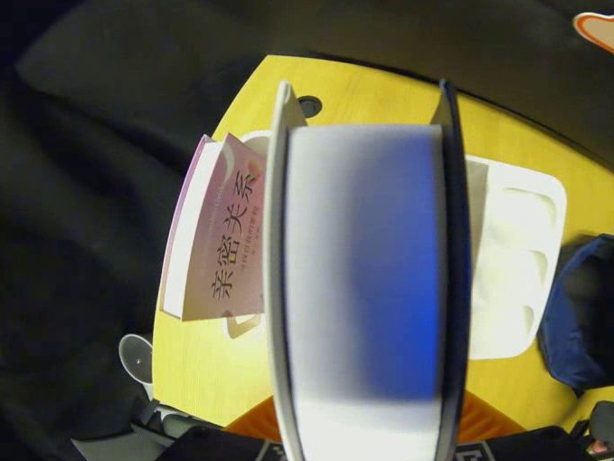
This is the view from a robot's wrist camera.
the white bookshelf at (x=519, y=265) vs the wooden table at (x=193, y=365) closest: the white bookshelf
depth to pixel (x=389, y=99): 0.428m
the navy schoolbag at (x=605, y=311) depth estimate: 0.298m
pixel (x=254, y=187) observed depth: 0.252m
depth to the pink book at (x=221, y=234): 0.221m
